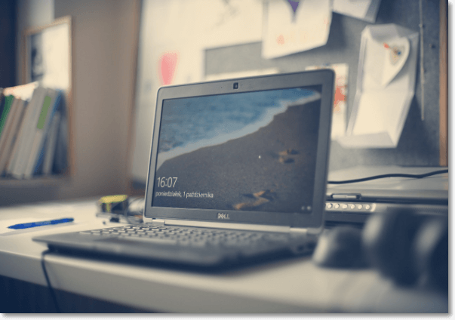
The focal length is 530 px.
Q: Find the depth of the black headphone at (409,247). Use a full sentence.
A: From where the picture was taken, the black headphone at (409,247) is about 550mm away.
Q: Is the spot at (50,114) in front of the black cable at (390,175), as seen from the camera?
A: no
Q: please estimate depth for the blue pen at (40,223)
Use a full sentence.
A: The range from the camera to the blue pen at (40,223) is 898mm.
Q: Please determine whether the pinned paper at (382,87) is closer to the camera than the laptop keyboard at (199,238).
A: no
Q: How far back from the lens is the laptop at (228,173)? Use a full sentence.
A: The laptop at (228,173) sits 796mm from the camera.
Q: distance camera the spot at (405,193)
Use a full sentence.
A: The spot at (405,193) appears at a camera distance of 733mm.
